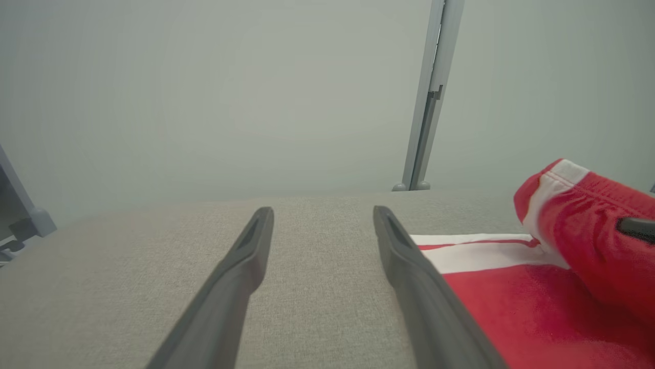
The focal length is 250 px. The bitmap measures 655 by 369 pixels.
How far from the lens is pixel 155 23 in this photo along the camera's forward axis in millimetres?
467

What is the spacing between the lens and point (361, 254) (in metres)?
0.269

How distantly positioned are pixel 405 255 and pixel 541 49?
0.831 meters

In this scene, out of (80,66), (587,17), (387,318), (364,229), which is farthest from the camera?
(587,17)

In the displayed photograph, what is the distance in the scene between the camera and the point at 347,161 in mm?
675

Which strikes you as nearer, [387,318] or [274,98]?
[387,318]

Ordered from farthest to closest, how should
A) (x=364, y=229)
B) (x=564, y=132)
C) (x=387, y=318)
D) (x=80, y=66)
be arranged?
(x=564, y=132), (x=80, y=66), (x=364, y=229), (x=387, y=318)

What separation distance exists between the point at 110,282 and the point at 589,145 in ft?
3.877

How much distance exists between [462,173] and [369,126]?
34.1 centimetres

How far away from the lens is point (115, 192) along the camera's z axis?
0.600 m

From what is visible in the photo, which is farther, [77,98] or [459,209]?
[77,98]

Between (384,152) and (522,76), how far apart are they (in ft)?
1.334

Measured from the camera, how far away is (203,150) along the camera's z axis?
59.4 centimetres

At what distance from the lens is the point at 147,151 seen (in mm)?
571

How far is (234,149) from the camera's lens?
1.993 feet

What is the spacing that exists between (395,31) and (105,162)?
0.733 meters

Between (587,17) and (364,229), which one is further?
(587,17)

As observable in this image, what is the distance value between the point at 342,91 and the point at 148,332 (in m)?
0.563

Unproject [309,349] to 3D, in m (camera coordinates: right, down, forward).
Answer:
(-0.014, 0.113, 0.180)

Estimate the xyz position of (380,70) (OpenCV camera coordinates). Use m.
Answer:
(0.124, -0.293, 0.585)

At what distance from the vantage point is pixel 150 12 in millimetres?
458

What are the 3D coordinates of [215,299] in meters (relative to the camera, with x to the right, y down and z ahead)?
(-0.029, 0.026, 0.062)

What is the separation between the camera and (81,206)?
600 millimetres
